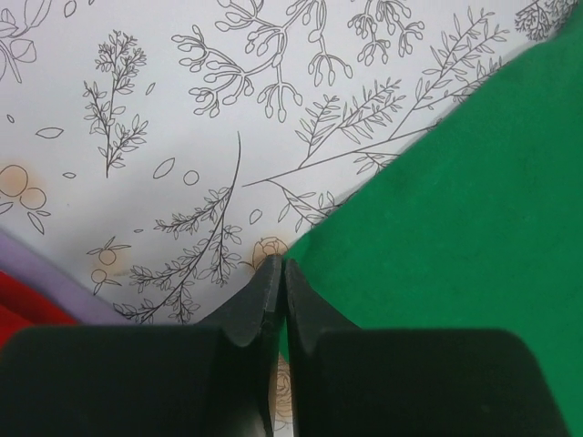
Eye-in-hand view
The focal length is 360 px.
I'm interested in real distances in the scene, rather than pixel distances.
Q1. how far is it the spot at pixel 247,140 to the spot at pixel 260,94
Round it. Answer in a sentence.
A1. The actual distance between the spot at pixel 247,140 and the spot at pixel 260,94 is close to 0.02 m.

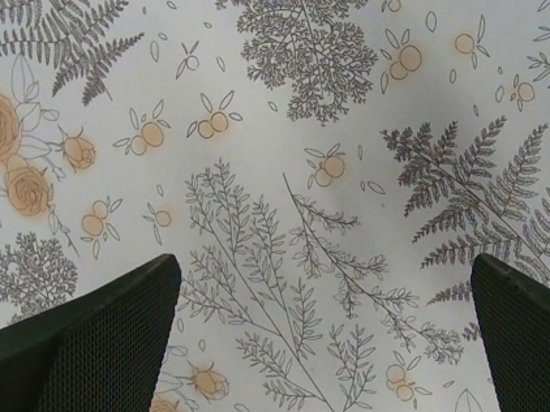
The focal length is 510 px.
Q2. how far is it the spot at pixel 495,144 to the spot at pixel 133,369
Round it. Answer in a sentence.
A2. The actual distance between the spot at pixel 495,144 and the spot at pixel 133,369 is close to 0.17 m.

